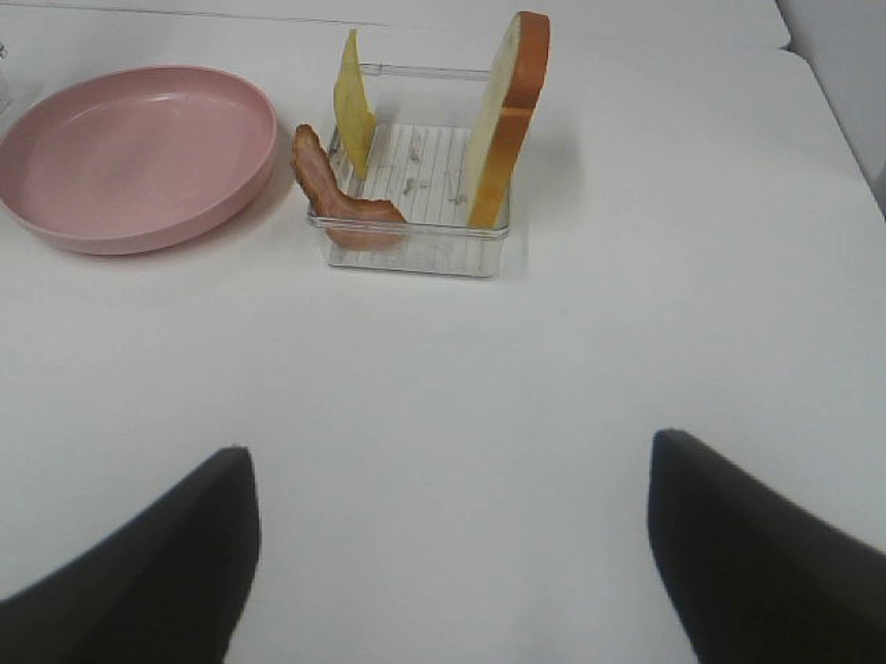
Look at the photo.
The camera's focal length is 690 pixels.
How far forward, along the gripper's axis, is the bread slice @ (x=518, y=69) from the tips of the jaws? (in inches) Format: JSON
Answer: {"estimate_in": 13.1}
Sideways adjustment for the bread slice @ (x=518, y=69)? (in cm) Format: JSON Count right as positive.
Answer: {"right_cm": 5.2}
